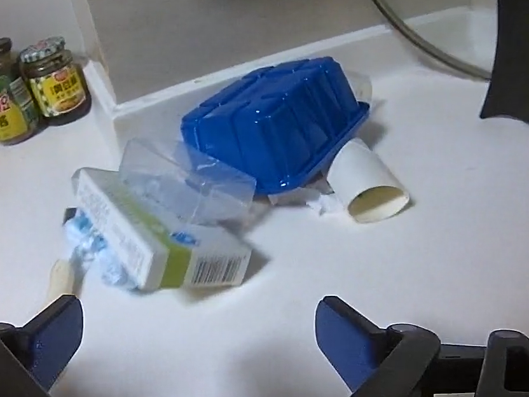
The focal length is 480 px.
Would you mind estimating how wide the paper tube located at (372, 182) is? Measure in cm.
around 6.1 cm
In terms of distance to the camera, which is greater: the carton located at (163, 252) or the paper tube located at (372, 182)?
the paper tube
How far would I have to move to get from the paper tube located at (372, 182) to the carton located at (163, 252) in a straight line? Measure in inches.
around 5.9 in
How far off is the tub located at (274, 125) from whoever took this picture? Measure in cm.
around 31.9 cm
